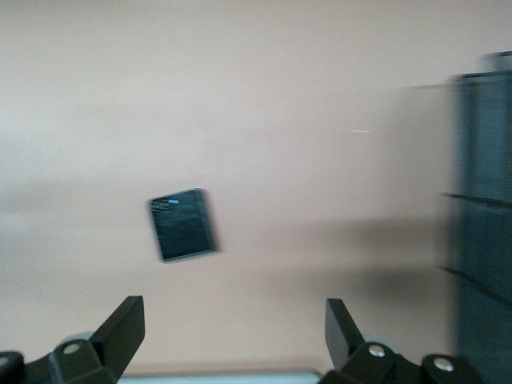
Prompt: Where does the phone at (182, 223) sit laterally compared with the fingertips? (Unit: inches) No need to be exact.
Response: Best guess: 3in to the left.

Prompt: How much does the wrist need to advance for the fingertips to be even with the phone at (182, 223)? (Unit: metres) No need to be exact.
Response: Around 0.24m forward.

